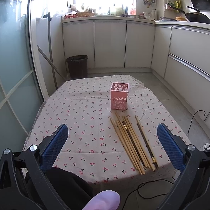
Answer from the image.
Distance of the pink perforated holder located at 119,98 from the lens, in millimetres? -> 459
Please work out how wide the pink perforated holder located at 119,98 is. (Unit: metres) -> 0.069
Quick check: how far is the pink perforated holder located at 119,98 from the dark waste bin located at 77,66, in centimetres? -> 83.2
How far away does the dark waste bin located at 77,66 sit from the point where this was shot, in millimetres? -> 1110
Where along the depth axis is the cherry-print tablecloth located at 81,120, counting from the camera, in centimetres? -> 42.9
